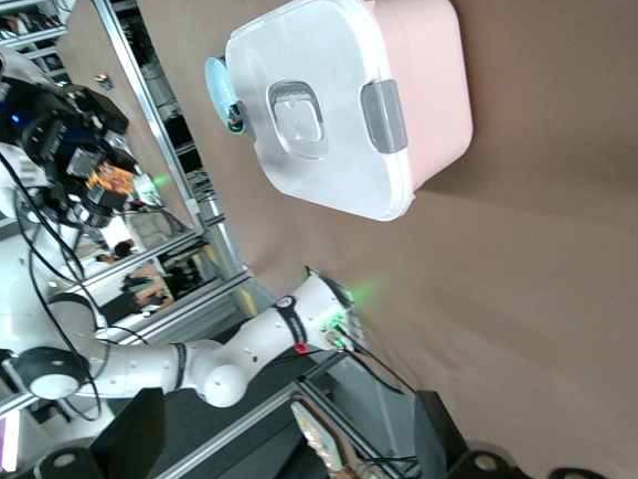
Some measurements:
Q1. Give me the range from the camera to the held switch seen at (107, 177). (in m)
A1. Close to 0.448 metres.

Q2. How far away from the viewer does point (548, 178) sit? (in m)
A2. That's 0.452 metres.

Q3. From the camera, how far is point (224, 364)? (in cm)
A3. 93.7 centimetres.

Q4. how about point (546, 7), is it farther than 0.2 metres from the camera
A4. yes

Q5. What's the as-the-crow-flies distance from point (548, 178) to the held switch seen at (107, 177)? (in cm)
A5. roughly 46.6 centimetres

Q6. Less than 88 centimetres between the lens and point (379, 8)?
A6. yes

